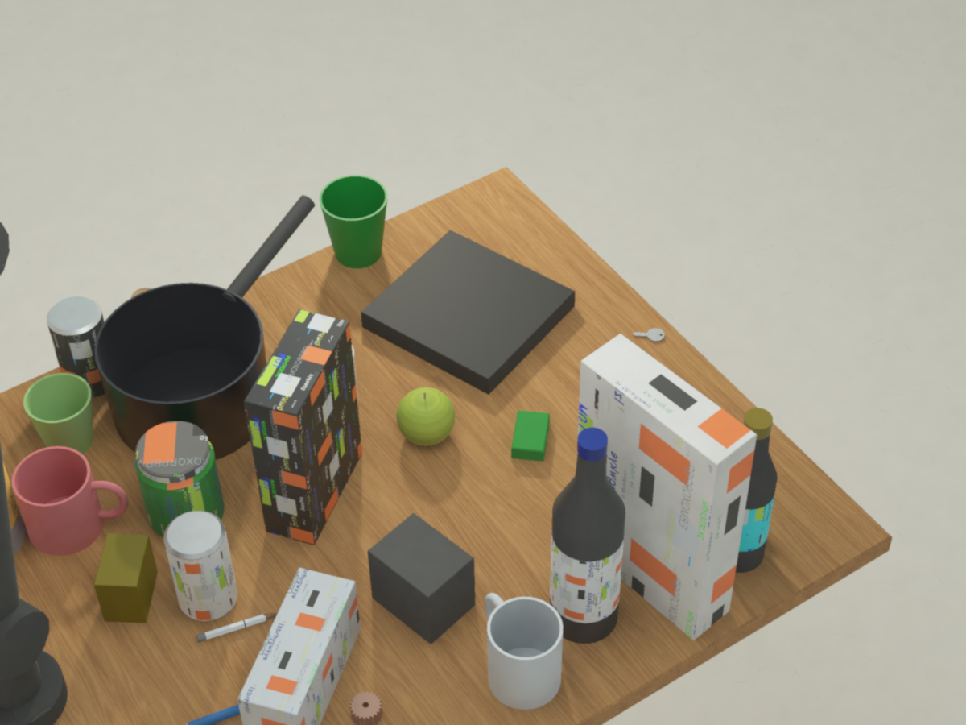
<question>Depth reading at the pencil near (x=234, y=627), in cm? Return JSON.</question>
<answer>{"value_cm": 193}</answer>
<question>distance camera the mug near (x=523, y=638)
Answer in cm. Return JSON.</question>
<answer>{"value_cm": 190}</answer>
<question>How far away does the pot near (x=189, y=352) sit from the point where this was shot, in cm? Return JSON.</question>
<answer>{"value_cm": 222}</answer>
<question>Work out how far the box near (x=422, y=577) is from the camera's viewpoint. Answer in cm. Return JSON.</question>
<answer>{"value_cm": 187}</answer>
<question>Hey, which is nearer the camera, the point at (x=228, y=657) or the point at (x=358, y=362)? Return JSON.</question>
<answer>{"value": "point at (x=228, y=657)"}</answer>
<question>the camera and the point at (x=252, y=364) less than 100 cm apart? Return JSON.</question>
<answer>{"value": false}</answer>
<question>Please determine whether the point at (x=476, y=358) is closer to the camera than the point at (x=741, y=690). Return JSON.</question>
<answer>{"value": true}</answer>
<question>Figure out whether the point at (x=350, y=217) or the point at (x=130, y=602) is nearer the camera. Return JSON.</question>
<answer>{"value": "point at (x=130, y=602)"}</answer>
